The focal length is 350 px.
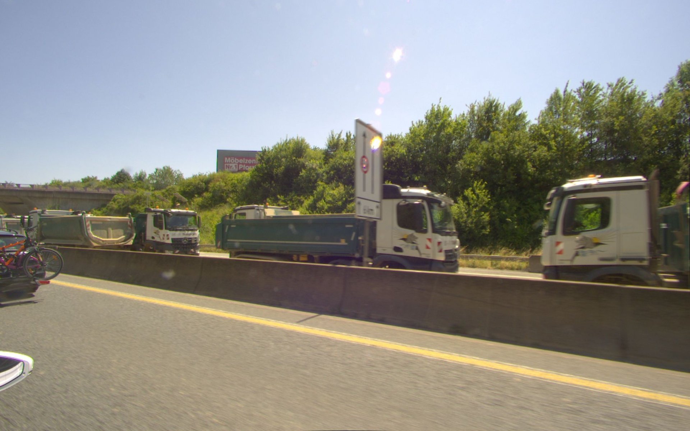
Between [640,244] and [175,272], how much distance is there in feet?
34.8

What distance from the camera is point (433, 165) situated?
32.4 meters

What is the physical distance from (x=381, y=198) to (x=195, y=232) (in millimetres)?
16072

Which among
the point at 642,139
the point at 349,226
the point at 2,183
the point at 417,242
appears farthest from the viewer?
the point at 2,183

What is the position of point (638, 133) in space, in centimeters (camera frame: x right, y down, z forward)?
(2264, -661, 2723)

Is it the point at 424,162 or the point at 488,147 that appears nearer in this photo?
the point at 488,147

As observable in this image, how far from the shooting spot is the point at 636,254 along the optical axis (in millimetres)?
7388

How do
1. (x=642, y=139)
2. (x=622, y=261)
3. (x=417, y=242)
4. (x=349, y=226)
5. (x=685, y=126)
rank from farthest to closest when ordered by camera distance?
(x=642, y=139) > (x=685, y=126) > (x=349, y=226) > (x=417, y=242) > (x=622, y=261)

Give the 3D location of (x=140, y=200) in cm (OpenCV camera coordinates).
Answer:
(-3464, -358, 5957)

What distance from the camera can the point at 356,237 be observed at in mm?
10583

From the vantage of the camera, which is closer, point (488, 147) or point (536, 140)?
point (488, 147)

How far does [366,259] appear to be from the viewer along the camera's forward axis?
12179 millimetres

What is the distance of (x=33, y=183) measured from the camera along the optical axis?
219 feet

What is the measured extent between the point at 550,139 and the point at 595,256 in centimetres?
2777

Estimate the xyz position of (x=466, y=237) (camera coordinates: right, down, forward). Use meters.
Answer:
(8.84, 1.13, 25.85)

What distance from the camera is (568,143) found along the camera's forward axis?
91.6 feet

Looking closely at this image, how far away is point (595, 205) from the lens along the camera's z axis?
7.79 meters

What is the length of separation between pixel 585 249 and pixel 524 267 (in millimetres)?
14321

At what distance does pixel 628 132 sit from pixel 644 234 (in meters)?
26.0

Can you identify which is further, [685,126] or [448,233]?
[685,126]

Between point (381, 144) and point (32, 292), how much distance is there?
8.61 metres

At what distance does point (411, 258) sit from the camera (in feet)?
32.9

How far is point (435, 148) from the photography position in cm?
3427
